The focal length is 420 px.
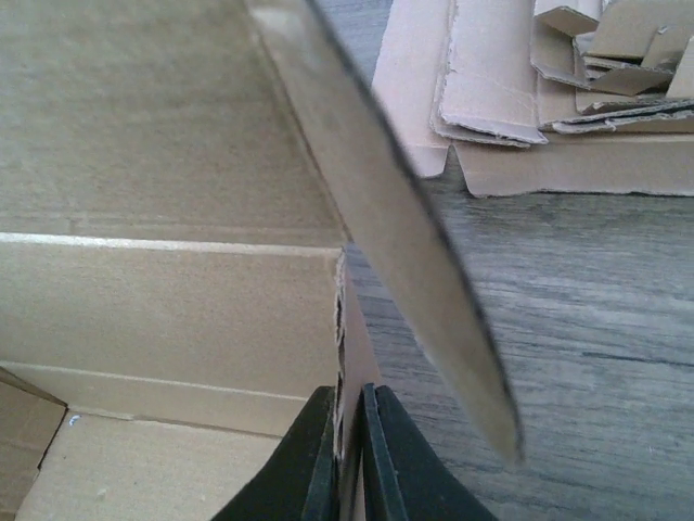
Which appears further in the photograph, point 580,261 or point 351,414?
point 580,261

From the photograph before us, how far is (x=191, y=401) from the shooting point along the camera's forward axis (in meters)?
0.18

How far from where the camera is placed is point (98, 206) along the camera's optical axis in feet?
0.33

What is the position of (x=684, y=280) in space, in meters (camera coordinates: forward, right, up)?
(0.193, 0.157, -0.009)

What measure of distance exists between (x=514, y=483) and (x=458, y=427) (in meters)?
0.03

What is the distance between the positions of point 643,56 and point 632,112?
0.05 metres

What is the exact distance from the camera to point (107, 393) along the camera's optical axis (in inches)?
7.48

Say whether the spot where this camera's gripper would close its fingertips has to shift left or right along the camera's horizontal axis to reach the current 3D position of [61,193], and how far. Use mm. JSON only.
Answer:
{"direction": "left", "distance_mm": 68}

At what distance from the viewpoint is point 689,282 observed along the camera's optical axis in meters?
0.19

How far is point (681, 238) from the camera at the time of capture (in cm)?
20.4

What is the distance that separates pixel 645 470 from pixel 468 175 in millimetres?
155

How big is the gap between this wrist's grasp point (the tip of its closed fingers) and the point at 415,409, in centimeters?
10.2

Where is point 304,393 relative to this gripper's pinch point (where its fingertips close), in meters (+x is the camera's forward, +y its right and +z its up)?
(0.048, -0.015, -0.011)

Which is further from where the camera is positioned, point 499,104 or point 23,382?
point 499,104

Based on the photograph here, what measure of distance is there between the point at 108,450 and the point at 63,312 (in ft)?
0.31

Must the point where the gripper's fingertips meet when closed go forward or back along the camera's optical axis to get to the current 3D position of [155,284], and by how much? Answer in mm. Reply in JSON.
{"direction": "forward", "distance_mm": 23}

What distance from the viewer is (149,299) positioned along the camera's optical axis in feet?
0.41

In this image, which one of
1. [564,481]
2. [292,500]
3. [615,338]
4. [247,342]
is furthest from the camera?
[615,338]

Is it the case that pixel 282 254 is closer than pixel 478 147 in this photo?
Yes

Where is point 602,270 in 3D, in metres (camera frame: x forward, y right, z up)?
(0.203, 0.125, -0.005)

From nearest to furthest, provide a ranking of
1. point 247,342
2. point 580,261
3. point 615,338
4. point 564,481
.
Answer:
point 247,342
point 564,481
point 615,338
point 580,261

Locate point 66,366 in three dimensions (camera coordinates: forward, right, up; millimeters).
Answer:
(176, -117, -45)

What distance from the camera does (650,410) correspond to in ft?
0.55

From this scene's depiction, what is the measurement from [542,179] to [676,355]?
98 millimetres

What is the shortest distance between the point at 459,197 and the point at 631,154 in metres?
0.09

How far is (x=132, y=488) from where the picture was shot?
18.9 centimetres

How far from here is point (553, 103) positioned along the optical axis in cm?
25.5
